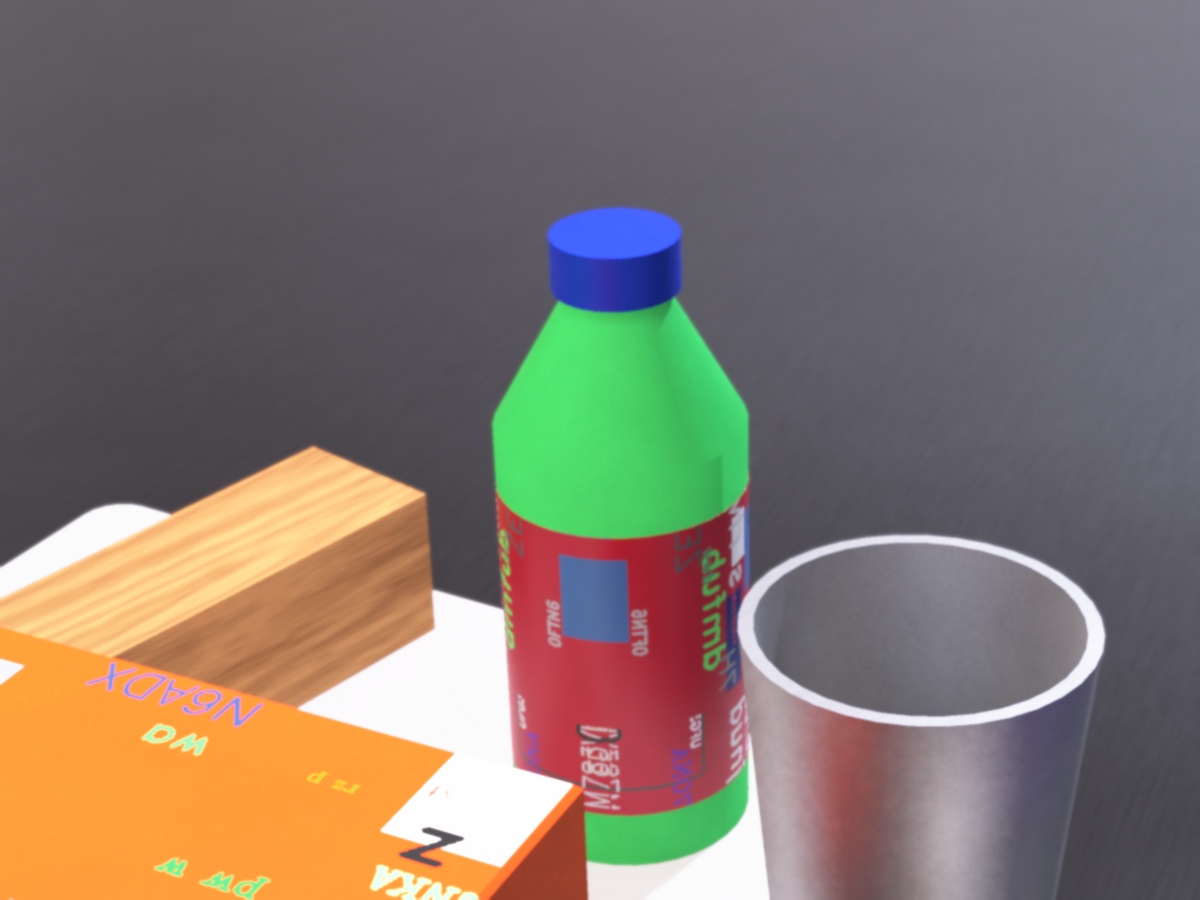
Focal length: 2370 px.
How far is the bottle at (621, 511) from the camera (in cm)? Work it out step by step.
Actual size ≈ 16.0 cm
Edges: (616, 209), (627, 865)
Size in the image = √((627 − 616)² + (865 − 209)²) = 656 px
Depth = focal length × actual size ÷ size in the image = 2370 × 16.0 ÷ 656 = 57.8 cm
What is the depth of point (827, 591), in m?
0.490
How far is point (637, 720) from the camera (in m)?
0.561
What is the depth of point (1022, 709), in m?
0.434
